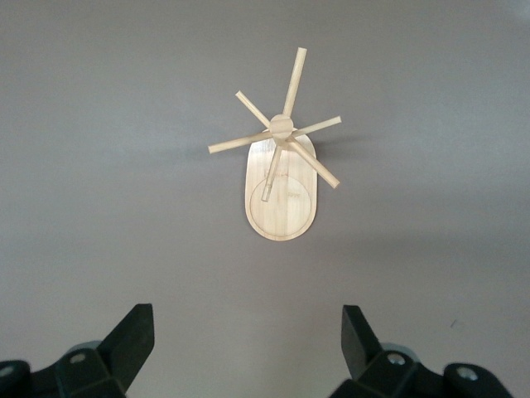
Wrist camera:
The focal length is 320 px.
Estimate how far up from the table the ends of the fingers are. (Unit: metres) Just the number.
0.465
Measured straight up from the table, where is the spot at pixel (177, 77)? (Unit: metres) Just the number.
0.000
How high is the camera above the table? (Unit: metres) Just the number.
0.620
